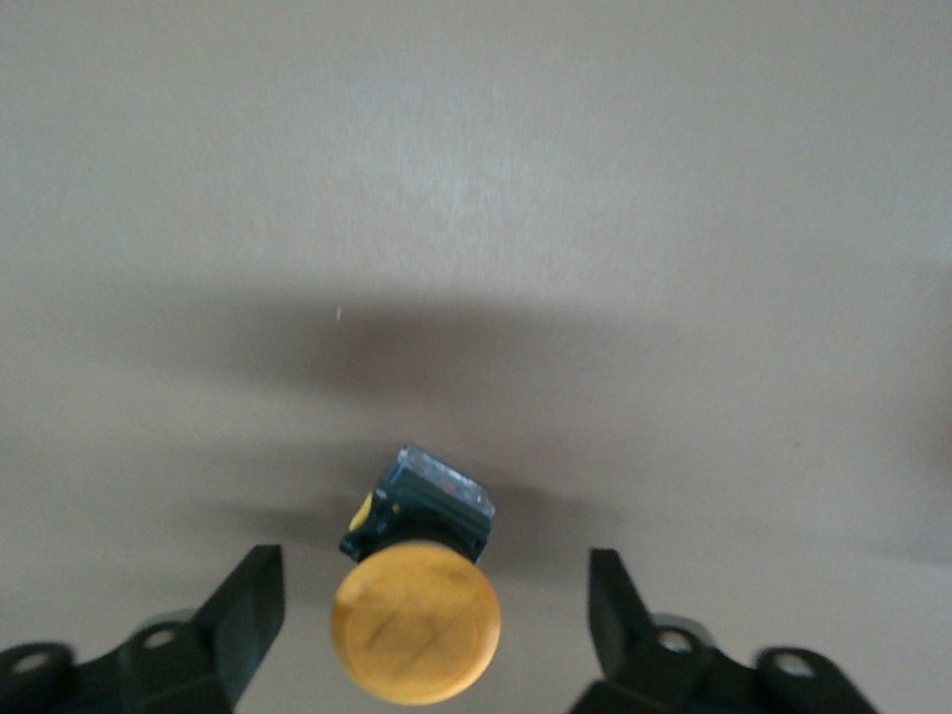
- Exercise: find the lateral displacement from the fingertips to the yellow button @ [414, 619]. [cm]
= left 0.4
